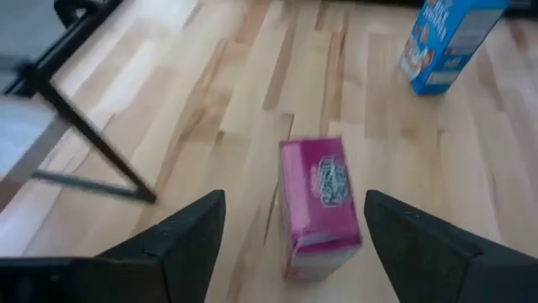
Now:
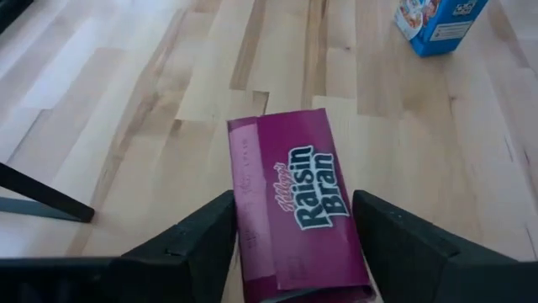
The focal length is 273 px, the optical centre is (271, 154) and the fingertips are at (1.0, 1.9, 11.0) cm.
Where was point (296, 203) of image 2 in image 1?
[321, 193]
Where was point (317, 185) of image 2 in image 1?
[334, 182]
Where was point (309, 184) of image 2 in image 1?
[330, 182]
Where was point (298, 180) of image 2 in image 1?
[323, 180]
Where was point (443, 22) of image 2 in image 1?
[436, 70]
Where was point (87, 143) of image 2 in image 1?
[150, 144]
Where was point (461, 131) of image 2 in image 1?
[445, 158]
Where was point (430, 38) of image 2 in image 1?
[426, 81]
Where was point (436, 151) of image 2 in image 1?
[424, 172]
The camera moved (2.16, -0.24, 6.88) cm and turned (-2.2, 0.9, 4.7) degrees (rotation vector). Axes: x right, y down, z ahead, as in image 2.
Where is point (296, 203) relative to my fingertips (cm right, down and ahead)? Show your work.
Same point in image 1: (321, 193)
Lens distortion: small
Without the rotation = (321, 193) rotated by (2.2, -0.9, -4.7) degrees = (319, 178)
Disparity in y = 178 - 203 = -25 px
Pixels from centre = 178 - 154 = 24 px
Depth = (focal length * move down - pixels from centre * move ahead) / disparity = (273 * (-0.24) - 24 * 6.88) / (-25) = (-65.52 - 165.12) / (-25) = -230.64 / (-25) = 9.2 cm
Right of the camera = (x - centre x) * depth / focal length = (296 - 271) * 9.2 / 273 = 0.8 cm
Down from the camera = (y - centre y) * depth / focal length = (203 - 154) * 9.2 / 273 = 1.7 cm
From the fingertips = (right, down, depth) - fingertips = (0.8, 1.7, 9.2) - (1.0, 1.9, 11.0) = (-0.2, -0.2, -1.8) cm
Between the fingers? yes
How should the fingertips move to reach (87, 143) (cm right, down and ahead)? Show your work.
Same point in image 1: (150, 144)
Lens distortion: small
Without the rotation = (150, 144) rotated by (2.2, -0.9, -4.7) degrees = (144, 144)
Disparity in x = 144 - 87 = 57 px
Pixels from centre = 144 - 271 = -127 px
Depth = (focal length * move right - pixels from centre * move ahead) / disparity = (273 * 2.16 - (-127) * 6.88) / 57 = (589.68 - (-873.76)) / 57 = 1463.44 / 57 = 25.7 cm
Right of the camera = (x - centre x) * depth / focal length = (87 - 271) * 25.7 / 273 = -17.3 cm
Down from the camera = (y - centre y) * depth / focal length = (143 - 154) * 25.7 / 273 = -1.0 cm
From the fingertips = (right, down, depth) - fingertips = (-17.3, -1.0, 25.7) - (1.0, 1.9, 11.0) = (-18.3, -2.9, 14.7) cm
Between the fingers? no
